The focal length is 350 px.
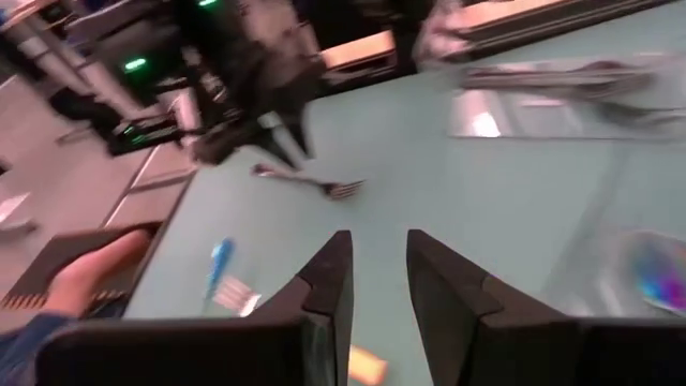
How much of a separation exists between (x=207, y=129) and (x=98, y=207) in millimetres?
2493

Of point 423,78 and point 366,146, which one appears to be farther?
point 423,78

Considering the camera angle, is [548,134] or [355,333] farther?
[548,134]

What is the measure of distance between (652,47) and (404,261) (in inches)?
14.91

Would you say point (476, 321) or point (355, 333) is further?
point (355, 333)

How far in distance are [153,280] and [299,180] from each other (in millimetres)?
221

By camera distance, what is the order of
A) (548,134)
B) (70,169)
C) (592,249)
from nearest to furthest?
(592,249), (548,134), (70,169)

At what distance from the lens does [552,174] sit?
33.4 cm

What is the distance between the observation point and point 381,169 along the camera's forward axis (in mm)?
422

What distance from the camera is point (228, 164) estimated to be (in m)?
0.548

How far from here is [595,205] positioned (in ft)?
0.980

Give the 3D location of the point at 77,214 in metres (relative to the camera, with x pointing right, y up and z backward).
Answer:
(-1.793, -0.144, -2.331)

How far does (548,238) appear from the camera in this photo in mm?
294

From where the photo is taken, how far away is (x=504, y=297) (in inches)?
2.54

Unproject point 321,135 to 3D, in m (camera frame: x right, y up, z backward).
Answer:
(-0.031, 0.085, -0.511)

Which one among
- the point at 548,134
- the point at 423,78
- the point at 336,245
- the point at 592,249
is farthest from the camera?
the point at 423,78

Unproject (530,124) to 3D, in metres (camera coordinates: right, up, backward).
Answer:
(0.209, 0.077, -0.383)

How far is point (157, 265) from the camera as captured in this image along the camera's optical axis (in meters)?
0.448

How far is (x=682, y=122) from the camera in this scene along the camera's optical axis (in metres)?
0.320

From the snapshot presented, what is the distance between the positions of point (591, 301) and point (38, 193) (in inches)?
142.17

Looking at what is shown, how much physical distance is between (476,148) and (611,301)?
19.7cm

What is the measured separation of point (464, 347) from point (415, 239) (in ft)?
0.116

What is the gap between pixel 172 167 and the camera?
91.33 inches
